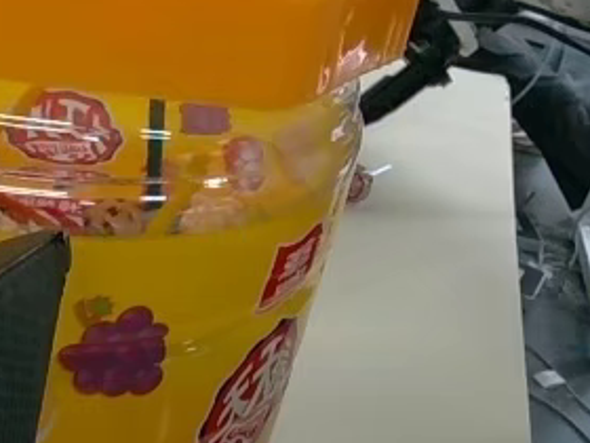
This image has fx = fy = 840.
the spot at [26, 207] depth:
11 cm.
range the spot at [218, 207] to the spot at [253, 237]:
1 cm.
lens-to-spot at [321, 197] distance:
14 cm.
viewer distance to the spot at [218, 207]:
12 cm.
